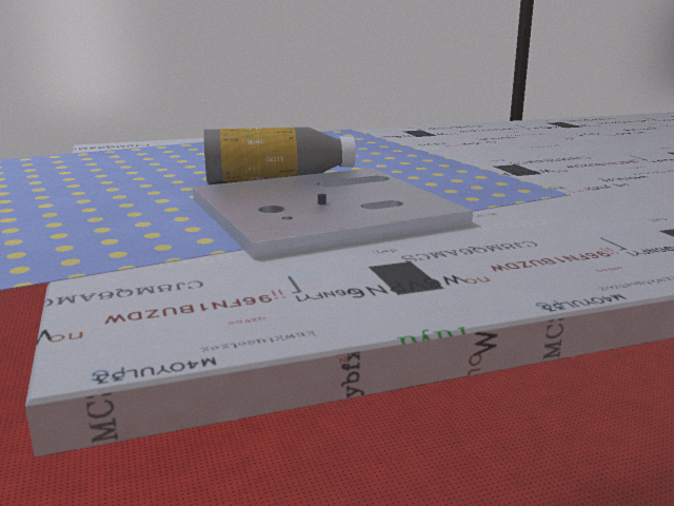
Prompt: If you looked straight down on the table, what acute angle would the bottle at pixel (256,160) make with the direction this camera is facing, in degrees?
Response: 81

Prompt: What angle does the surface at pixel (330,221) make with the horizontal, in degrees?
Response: 0

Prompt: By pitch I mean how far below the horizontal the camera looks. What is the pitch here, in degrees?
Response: 20

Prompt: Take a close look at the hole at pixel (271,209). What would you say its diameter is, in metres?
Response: 0.021

